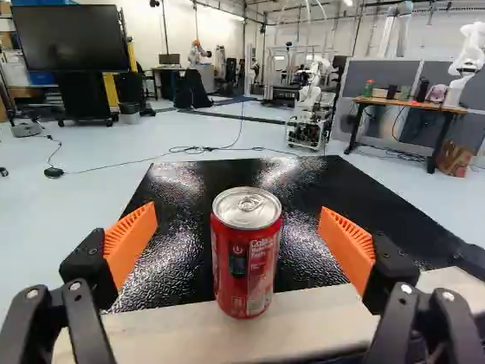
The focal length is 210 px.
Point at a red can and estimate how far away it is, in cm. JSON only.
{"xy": [245, 218], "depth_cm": 14.7}
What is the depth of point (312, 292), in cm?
20.5
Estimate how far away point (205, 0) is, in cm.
664.8
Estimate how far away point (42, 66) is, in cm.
301.8
